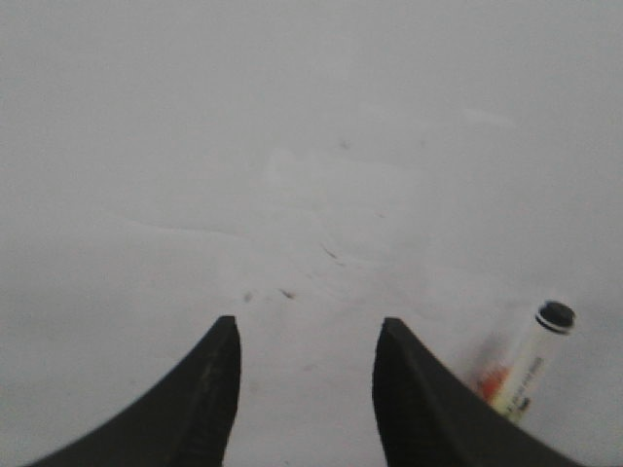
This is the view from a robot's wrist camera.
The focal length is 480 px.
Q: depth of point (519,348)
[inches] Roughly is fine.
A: ~9 in
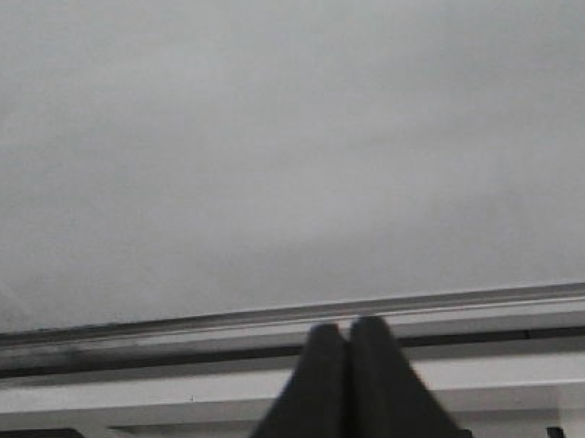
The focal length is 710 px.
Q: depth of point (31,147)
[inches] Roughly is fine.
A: ~9 in
